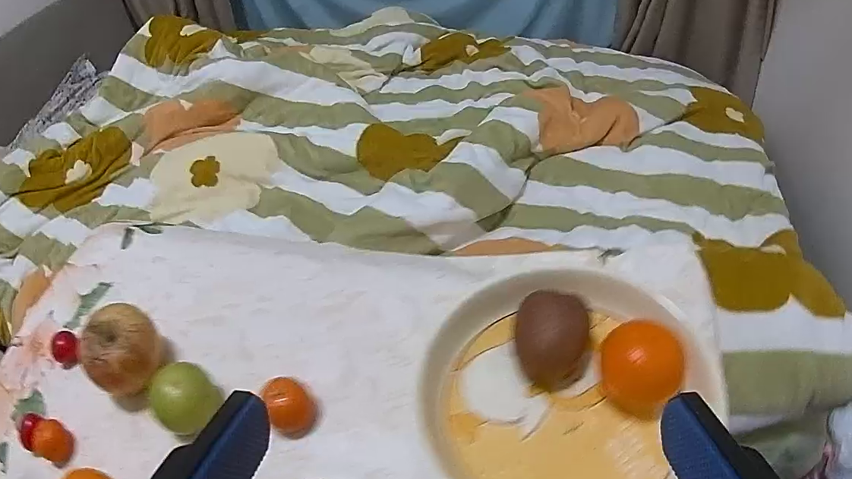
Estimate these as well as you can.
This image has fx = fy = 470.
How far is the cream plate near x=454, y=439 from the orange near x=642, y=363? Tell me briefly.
Estimated: 124 mm.
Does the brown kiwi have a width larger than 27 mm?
yep
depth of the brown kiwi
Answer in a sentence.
Its depth is about 286 mm.
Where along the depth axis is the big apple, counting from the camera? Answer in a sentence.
The big apple sits about 268 mm away.
